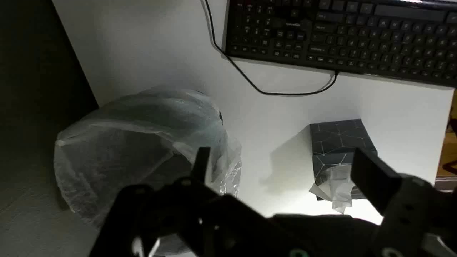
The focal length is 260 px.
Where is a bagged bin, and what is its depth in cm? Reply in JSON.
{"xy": [130, 145], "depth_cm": 55.3}
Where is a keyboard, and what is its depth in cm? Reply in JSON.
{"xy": [384, 38], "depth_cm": 47.2}
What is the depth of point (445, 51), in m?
0.47
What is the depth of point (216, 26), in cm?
53.0
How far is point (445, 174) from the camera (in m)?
1.35
